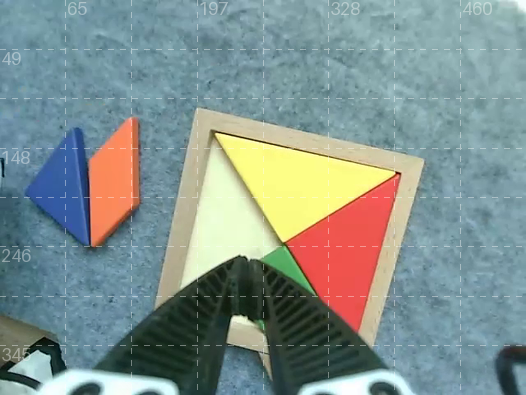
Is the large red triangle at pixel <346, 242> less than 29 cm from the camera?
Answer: yes
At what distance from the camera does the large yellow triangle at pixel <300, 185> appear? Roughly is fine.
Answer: 19 cm
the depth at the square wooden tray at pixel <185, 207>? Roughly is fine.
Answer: 20 cm
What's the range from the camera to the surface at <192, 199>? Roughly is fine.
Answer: 20 cm
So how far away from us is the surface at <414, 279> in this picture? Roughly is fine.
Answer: 20 cm
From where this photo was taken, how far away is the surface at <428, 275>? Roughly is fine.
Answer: 20 cm
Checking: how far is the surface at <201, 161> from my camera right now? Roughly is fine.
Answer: 20 cm
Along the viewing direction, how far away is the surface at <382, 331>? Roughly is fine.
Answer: 20 cm
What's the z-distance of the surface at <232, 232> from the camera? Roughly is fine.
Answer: 20 cm
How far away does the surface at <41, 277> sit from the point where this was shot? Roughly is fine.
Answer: 22 cm
